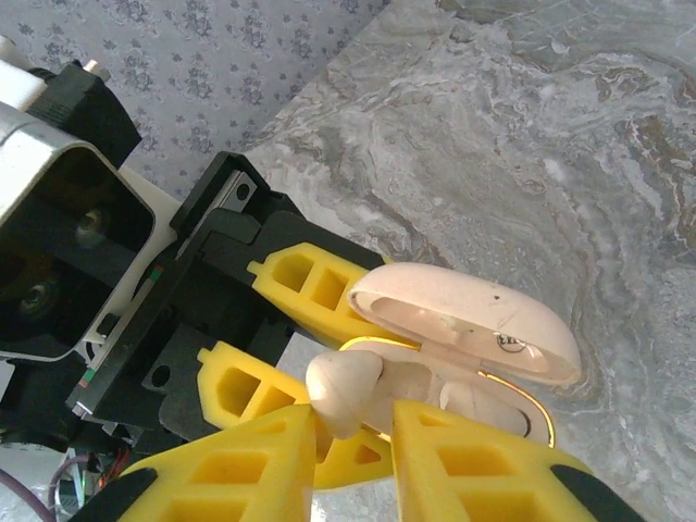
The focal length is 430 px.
If you cropped inward from the left edge of this photo, which would be cut off first, the lid or the earbud seen at (342,377)? -> the earbud
If someone pokes the right side of the earbud seen at (342,377) from the camera's perspective, does it slide farther or closer with respect to the lid? -> farther
